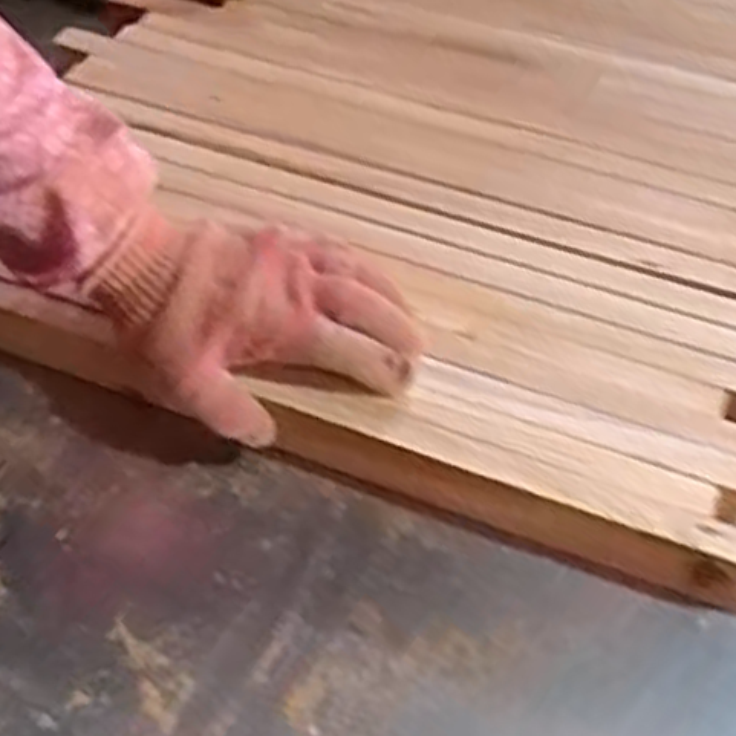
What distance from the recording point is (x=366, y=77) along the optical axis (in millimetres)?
731

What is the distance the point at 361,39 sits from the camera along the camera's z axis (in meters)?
0.757

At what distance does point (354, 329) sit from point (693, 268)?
19.6 centimetres

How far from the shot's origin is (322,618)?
21.62 inches

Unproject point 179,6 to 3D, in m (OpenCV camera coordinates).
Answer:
(-0.133, -0.256, 0.771)

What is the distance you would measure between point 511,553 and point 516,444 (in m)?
0.061

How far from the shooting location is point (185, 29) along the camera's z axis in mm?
757

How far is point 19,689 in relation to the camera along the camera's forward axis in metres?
0.533

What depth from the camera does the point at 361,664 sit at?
53.6cm

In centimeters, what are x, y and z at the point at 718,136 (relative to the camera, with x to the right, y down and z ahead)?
(21.8, -14.3, 67.8)

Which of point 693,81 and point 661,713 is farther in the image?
point 693,81

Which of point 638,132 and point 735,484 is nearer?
point 735,484

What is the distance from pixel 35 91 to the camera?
0.502m

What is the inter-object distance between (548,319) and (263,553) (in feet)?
0.645

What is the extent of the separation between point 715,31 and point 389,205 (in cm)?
27.8

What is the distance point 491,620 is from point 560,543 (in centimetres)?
5.2

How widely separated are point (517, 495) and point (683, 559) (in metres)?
0.083

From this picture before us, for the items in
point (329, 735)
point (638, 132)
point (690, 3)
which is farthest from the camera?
point (690, 3)

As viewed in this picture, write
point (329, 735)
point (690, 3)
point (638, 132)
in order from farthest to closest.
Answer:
point (690, 3) > point (638, 132) > point (329, 735)

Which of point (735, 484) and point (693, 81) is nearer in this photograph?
point (735, 484)

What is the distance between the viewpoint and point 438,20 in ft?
2.489

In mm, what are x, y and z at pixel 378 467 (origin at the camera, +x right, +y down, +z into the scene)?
(6, 52, 571)

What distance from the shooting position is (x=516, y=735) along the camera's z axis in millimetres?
519
